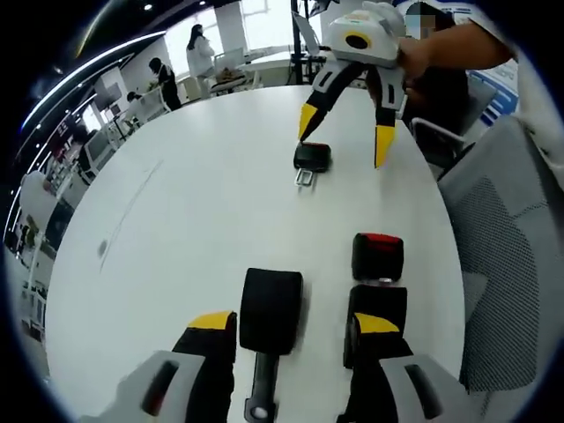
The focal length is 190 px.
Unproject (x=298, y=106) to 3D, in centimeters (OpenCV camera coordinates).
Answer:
(2.4, -29.8, 40.1)

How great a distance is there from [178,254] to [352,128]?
1.224 feet

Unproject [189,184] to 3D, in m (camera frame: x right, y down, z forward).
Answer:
(-0.164, -0.066, 0.273)

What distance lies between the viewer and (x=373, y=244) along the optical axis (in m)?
0.16

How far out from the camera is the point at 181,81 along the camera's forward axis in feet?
7.98

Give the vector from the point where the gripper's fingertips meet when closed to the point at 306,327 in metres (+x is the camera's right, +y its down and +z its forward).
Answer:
(0.012, 0.035, 0.035)

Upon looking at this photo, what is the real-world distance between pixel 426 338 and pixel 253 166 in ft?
1.06

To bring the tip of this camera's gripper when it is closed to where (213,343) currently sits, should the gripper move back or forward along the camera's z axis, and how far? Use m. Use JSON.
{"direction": "back", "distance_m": 0.047}

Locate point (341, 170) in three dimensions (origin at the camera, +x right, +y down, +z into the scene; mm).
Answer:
(76, -78, 255)

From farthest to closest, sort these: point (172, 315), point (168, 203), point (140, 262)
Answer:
point (168, 203) → point (140, 262) → point (172, 315)

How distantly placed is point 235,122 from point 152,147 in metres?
0.27

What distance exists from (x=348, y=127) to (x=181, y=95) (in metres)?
4.09

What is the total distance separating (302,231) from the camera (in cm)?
20.6

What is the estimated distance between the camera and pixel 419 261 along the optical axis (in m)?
0.17

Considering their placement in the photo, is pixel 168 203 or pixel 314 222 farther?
pixel 168 203

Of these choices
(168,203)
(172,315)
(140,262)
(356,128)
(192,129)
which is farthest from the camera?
(192,129)

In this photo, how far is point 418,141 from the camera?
646 mm

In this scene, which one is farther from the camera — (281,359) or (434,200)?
(434,200)

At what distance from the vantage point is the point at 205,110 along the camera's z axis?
48.1 centimetres

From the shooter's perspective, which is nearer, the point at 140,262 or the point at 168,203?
the point at 140,262

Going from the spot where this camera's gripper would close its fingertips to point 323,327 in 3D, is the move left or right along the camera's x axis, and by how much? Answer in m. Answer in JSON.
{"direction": "right", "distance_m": 0.028}

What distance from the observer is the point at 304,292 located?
170 millimetres

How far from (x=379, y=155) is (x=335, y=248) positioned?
112mm

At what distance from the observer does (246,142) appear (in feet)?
1.05

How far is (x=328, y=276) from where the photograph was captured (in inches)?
6.92

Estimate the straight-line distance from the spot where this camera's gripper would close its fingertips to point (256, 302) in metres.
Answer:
0.04

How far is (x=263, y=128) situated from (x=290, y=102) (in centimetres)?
15.7
